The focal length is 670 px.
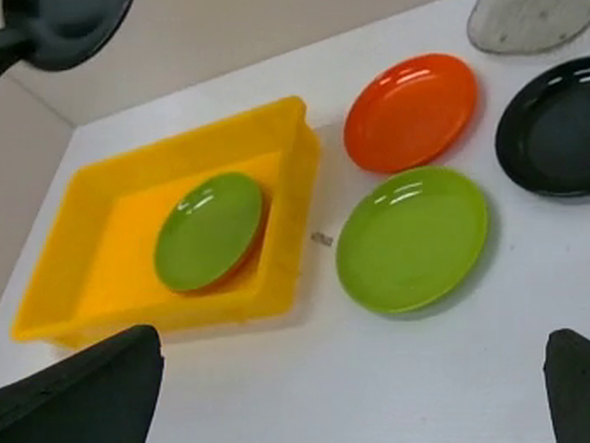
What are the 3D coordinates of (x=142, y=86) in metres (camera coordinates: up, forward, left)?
(0.196, 1.024, 0.219)

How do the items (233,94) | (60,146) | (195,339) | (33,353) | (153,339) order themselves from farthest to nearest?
(60,146), (233,94), (33,353), (195,339), (153,339)

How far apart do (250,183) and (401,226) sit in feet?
0.664

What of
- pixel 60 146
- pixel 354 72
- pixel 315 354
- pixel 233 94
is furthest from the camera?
pixel 60 146

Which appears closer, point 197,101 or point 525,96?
point 525,96

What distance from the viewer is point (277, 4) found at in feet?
2.758

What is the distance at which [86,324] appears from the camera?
2.389 ft

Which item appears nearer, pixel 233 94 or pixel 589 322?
pixel 589 322

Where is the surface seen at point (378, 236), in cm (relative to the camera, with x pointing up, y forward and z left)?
(-1.5, 63.3, -8.0)

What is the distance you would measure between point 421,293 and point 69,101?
73.2 centimetres

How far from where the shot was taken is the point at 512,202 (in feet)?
1.874

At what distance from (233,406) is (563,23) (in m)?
0.491

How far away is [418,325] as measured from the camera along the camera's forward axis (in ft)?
1.840

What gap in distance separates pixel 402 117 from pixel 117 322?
0.363 m

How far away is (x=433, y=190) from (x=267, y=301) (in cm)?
18.5

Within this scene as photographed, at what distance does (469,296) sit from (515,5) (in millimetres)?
341

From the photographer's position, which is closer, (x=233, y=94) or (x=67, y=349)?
(x=67, y=349)

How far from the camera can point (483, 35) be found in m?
0.700

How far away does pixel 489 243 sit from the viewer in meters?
0.562

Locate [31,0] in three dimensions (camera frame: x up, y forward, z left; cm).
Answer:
(17.1, 55.7, 20.3)

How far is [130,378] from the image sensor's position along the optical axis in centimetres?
13.5

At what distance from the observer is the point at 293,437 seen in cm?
57.4

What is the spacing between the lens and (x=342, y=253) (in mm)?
637
